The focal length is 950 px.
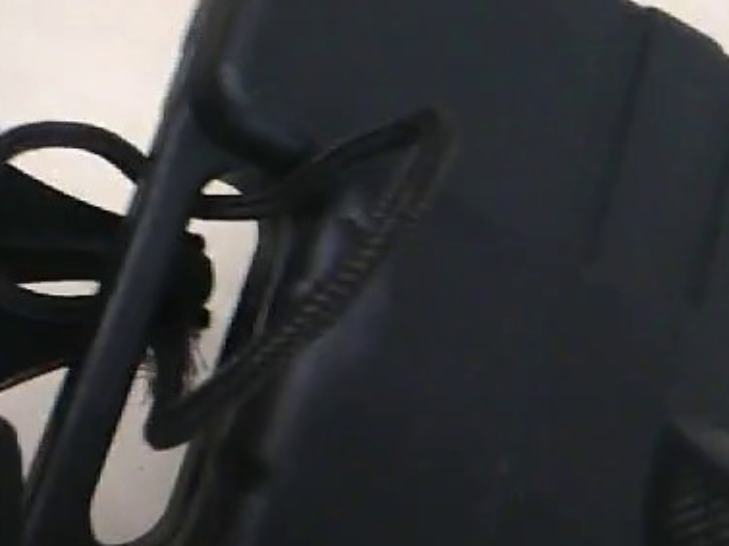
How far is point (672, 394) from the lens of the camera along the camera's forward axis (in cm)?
26.9

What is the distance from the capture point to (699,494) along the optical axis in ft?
0.349

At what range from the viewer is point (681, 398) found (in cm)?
27.0

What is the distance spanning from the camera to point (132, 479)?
0.377 meters

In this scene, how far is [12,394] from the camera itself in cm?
40.7

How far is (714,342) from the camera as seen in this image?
27.5 centimetres

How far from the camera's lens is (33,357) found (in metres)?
0.221

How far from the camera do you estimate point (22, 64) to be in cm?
45.8
